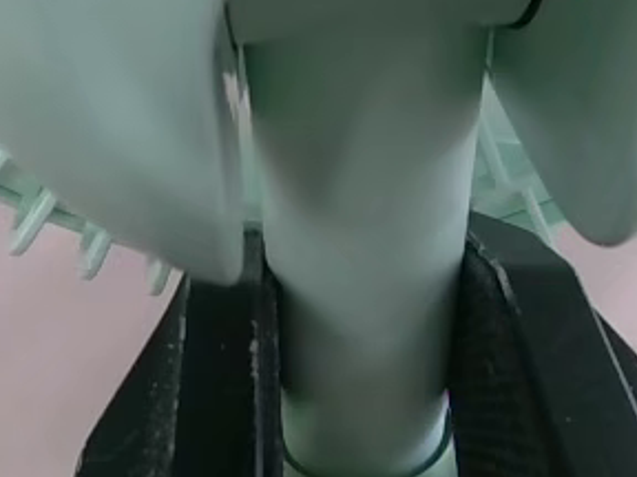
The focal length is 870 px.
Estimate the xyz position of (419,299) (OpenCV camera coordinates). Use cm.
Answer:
(0.9, 0.5, 7.7)

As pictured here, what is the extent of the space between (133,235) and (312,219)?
0.053 ft

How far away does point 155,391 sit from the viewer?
6.5 centimetres

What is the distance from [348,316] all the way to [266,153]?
0.055 ft

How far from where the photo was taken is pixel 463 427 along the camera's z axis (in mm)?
80

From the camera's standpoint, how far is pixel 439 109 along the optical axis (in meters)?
0.064

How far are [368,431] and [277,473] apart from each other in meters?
0.026

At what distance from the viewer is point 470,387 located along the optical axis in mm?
79

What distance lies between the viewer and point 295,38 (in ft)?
0.192

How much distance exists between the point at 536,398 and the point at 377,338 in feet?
0.059

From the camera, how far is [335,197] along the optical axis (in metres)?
0.068

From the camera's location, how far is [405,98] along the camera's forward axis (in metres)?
0.062

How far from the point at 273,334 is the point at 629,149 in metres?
0.031

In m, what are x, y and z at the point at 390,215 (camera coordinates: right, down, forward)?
(0.006, -0.002, 0.069)

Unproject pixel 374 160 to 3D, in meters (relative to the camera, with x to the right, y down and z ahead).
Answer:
(0.004, -0.006, 0.065)

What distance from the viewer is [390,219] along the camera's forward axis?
6.9 centimetres

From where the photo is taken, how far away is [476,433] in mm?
76
